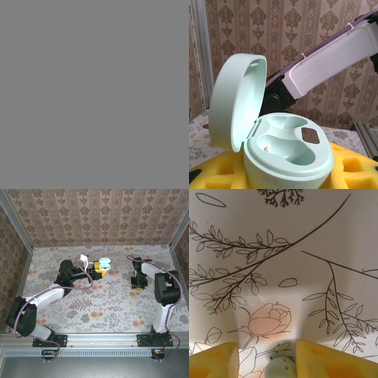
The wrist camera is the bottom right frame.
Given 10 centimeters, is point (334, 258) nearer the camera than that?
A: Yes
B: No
A: Yes
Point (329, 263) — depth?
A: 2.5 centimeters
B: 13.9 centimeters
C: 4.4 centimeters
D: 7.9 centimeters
D: 7.9 centimeters
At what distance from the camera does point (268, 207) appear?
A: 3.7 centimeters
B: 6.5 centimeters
B: 6.5 centimeters
